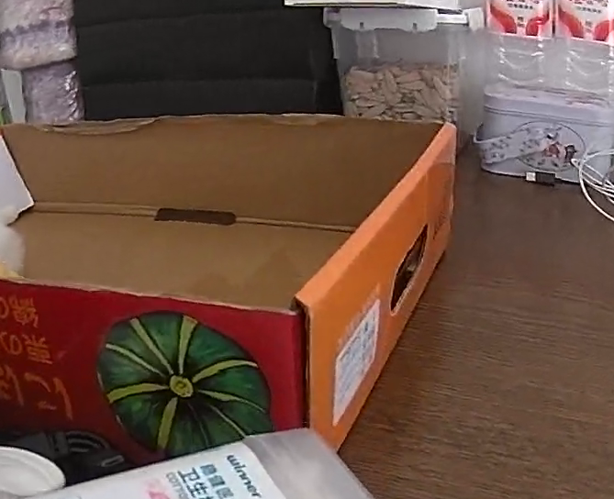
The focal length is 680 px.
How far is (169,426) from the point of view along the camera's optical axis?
8.01 inches

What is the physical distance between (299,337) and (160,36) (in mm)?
523

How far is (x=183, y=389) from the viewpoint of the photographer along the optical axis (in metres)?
0.194

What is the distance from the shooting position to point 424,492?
0.686 ft

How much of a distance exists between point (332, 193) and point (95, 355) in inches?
8.98

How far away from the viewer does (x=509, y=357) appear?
0.283 metres

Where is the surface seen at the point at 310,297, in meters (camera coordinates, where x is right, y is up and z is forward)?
(0.001, -0.012, 0.177)

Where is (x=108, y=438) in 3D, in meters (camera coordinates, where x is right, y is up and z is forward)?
(-0.067, -0.063, 0.217)

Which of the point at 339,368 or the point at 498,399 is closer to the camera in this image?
the point at 339,368

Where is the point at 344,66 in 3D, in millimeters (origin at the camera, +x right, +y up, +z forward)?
(35, 158, 572)

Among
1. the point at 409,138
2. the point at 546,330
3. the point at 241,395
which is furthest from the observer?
the point at 409,138

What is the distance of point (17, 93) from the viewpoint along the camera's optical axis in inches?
29.68

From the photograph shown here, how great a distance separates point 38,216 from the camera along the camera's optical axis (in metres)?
0.479

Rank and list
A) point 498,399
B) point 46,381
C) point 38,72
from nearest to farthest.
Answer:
point 46,381, point 498,399, point 38,72

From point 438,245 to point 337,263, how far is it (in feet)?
0.561

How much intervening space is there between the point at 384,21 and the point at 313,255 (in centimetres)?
24.3

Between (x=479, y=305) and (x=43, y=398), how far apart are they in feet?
0.679

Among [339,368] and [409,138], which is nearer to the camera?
[339,368]

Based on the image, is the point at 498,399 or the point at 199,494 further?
the point at 498,399

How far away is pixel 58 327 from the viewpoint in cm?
20.2

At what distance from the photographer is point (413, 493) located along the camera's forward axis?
209 mm

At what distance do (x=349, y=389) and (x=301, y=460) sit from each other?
9.5 centimetres

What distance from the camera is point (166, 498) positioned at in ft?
0.374
